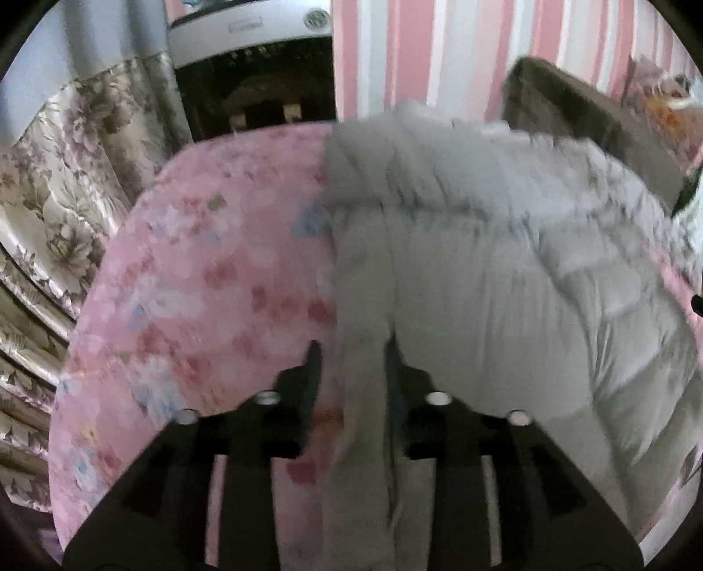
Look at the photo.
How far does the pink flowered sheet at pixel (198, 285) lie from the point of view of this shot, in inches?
about 8.4in
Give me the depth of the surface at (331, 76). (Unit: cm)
about 45.3cm
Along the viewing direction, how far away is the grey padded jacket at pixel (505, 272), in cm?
about 18.5cm
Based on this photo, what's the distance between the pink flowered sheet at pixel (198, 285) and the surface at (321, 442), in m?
about 0.166m
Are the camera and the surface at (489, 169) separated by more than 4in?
yes
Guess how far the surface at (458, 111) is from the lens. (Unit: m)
about 0.791m
